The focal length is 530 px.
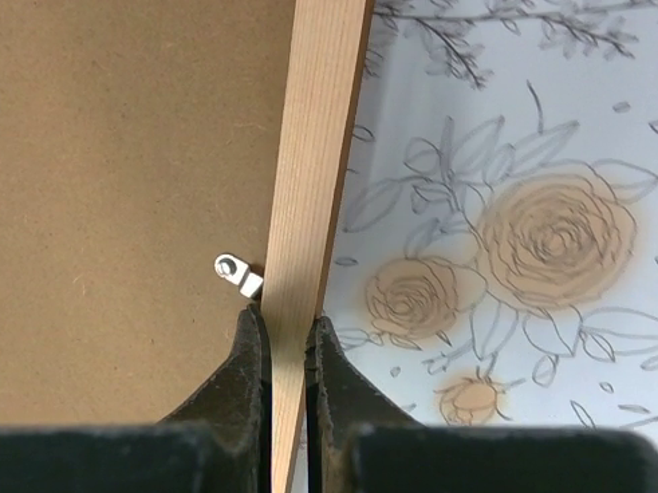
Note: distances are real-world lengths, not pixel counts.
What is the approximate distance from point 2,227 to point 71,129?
0.134 ft

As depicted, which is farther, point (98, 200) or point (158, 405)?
point (158, 405)

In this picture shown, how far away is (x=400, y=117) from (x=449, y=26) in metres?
0.024

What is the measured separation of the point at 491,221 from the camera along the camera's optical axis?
0.472ft

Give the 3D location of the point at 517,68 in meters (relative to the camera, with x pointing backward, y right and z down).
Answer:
(-0.130, 0.045, -0.043)

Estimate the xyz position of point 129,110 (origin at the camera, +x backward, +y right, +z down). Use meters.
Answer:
(-0.139, -0.054, -0.037)

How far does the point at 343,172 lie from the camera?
0.133 meters

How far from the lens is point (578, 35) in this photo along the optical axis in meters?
0.126

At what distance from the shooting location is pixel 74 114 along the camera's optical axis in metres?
0.141

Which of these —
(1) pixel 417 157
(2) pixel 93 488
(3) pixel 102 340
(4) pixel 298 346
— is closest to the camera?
(2) pixel 93 488

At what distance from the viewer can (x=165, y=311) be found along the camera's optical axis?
159 millimetres

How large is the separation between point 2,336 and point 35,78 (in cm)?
8.7

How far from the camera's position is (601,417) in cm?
15.9

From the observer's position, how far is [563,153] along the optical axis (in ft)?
0.444

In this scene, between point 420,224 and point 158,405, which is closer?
point 420,224

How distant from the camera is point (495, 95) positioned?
133 mm

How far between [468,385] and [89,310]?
12.1 cm

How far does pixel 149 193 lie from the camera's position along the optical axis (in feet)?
0.481

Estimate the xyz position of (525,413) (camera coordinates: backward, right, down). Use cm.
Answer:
(-16.2, 6.0, 5.1)

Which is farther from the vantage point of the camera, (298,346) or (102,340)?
(102,340)

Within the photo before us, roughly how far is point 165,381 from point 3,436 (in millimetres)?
142

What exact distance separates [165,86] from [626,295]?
0.444ft

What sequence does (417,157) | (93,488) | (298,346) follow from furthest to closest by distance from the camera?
1. (417,157)
2. (298,346)
3. (93,488)
